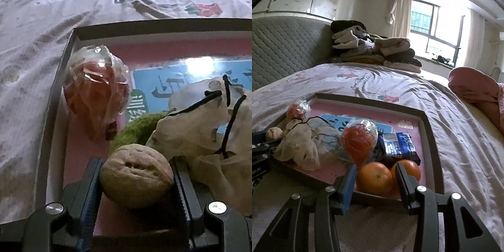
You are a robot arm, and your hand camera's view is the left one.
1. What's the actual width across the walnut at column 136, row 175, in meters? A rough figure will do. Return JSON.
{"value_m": 0.03}
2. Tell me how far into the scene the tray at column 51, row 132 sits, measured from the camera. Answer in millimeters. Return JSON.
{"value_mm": 152}
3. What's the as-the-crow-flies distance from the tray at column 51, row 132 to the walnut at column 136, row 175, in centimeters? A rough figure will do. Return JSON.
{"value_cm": 8}
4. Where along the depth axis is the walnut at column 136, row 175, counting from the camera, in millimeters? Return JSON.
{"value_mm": 97}
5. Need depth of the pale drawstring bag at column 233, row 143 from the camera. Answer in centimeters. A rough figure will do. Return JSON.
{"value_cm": 10}
